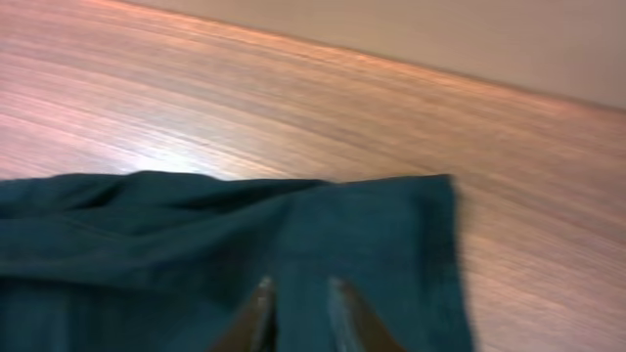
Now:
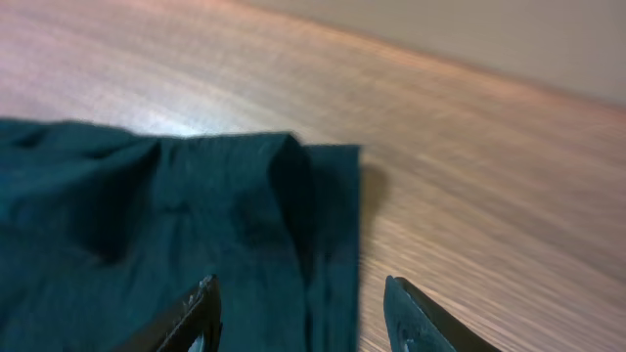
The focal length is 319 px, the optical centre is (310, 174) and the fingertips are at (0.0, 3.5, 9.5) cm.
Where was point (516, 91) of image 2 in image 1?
[565, 109]
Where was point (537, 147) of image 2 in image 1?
[590, 158]
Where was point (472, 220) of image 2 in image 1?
[549, 228]
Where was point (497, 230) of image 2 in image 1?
[573, 234]
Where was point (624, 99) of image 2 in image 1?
out of view
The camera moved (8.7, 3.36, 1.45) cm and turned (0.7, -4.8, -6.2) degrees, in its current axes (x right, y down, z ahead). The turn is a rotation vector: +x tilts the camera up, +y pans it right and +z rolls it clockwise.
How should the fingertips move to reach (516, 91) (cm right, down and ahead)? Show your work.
Match in image 1: (565, 109)
Lens distortion: small
Corrected for the turn = (565, 109) rotated by (-0.7, 4.8, 6.2) degrees = (617, 140)
Parallax in x = 617 − 516 = 101 px
Pixels from centre = 617 − 310 = 307 px
Depth = (focal length × move right − pixels from centre × move ahead) ÷ parallax = (319 × 8.7 − 307 × 1.45) ÷ 101 = (2775.3 − 445.15) ÷ 101 = 2330.15 ÷ 101 = 23.1 cm
Right of the camera ≈ 15.2 cm
Down from the camera ≈ -6.2 cm
Offset = (right, down, depth) − fingertips = (15.2, -6.2, 23.1) − (0.0, 3.5, 9.5) = (15.2, -9.7, 13.6) cm
Would closing now pinch that exact spot? no
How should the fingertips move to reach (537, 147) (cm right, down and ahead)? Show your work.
Match in image 1: (590, 158)
Lens distortion: small
Corrected for the turn = (590, 158) rotated by (-0.7, 4.8, 6.2) degrees = (641, 195)
Parallax in x = 641 − 537 = 104 px
Pixels from centre = 641 − 310 = 331 px
Depth = (focal length × move right − pixels from centre × move ahead) ÷ parallax = (319 × 8.7 − 331 × 1.45) ÷ 104 = (2775.3 − 479.95) ÷ 104 = 2295.35 ÷ 104 = 22.1 cm
Right of the camera ≈ 16.0 cm
Down from the camera ≈ -2.0 cm
Offset = (right, down, depth) − fingertips = (16.0, -2.0, 22.1) − (0.0, 3.5, 9.5) = (16.0, -5.5, 12.6) cm
Would closing now pinch that exact spot? no
